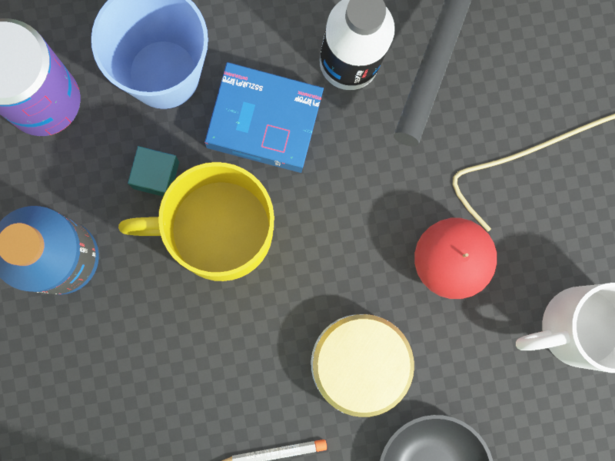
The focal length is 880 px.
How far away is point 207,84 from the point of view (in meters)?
0.780

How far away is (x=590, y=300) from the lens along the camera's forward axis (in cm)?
77.5

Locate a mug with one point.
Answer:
(212, 221)

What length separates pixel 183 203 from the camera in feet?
2.508

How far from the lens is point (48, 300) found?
0.754 metres

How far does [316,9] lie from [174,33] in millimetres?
131

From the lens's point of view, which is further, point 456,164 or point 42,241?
point 456,164

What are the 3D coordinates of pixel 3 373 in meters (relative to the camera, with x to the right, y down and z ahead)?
(-0.259, 0.121, 0.746)

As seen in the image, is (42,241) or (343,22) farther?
(343,22)

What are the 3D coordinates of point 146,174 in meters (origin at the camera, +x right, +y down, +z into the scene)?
(-0.135, -0.047, 0.736)

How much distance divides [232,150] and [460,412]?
0.990 feet

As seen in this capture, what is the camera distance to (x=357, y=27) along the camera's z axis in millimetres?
659

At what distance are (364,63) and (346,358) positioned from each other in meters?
0.242

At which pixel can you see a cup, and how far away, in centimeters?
(151, 48), 77.7 centimeters

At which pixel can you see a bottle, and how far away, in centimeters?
(45,251), 64.5 centimeters

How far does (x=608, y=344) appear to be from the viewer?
2.532ft

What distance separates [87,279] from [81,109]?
151 millimetres

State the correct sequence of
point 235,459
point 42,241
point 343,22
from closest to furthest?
point 42,241
point 343,22
point 235,459

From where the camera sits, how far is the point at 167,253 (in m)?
0.763

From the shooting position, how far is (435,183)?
0.782 meters
